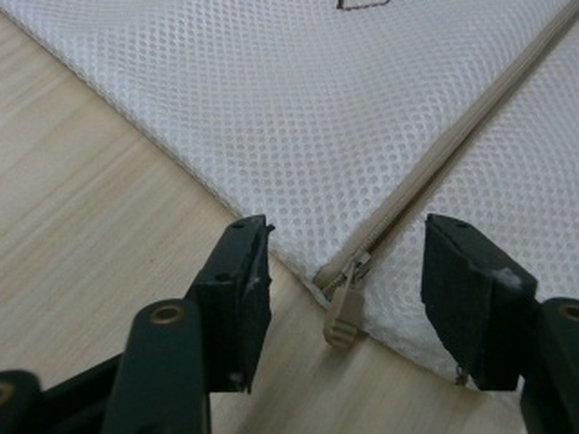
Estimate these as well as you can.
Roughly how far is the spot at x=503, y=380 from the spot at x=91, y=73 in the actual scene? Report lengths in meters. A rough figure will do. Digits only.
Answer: 0.18
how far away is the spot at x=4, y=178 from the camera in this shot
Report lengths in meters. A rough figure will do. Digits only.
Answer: 0.14
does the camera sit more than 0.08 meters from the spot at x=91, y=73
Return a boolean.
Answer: True
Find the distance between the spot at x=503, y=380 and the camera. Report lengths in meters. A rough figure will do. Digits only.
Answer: 0.07
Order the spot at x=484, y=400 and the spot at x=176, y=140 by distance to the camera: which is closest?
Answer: spot at x=484, y=400
